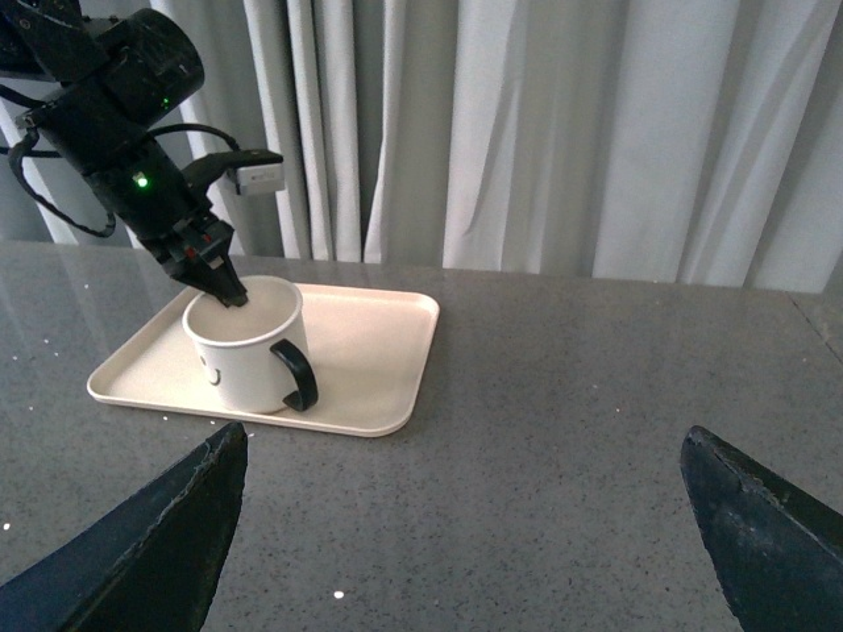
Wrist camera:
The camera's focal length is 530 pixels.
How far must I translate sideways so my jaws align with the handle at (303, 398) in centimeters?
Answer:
11 centimeters to the left
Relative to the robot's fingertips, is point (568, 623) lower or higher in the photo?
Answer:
lower
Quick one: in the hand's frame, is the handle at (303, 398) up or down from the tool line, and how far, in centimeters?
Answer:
20 centimeters down
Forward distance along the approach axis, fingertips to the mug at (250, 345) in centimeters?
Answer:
around 26 centimeters
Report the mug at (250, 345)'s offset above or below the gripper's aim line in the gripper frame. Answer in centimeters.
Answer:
15 centimeters down
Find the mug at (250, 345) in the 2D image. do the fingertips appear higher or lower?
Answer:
lower
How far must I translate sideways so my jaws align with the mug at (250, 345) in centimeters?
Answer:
14 centimeters to the left
